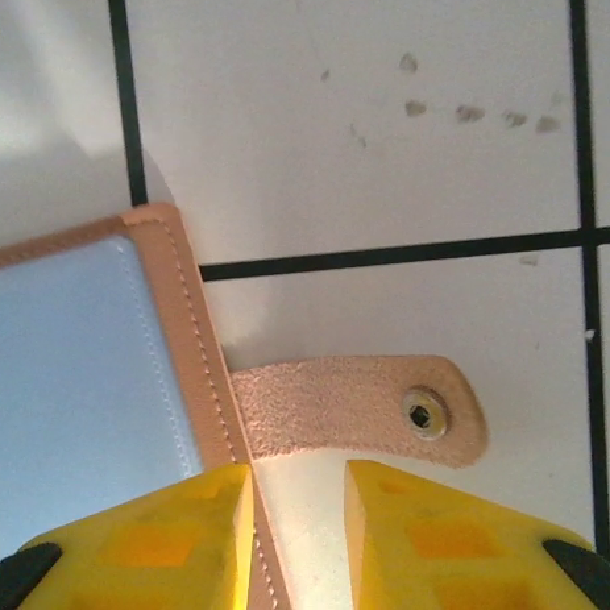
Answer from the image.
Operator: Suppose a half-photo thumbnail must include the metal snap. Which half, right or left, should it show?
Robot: right
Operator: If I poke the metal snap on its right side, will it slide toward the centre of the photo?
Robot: yes
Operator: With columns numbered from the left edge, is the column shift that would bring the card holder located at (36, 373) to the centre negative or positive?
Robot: positive
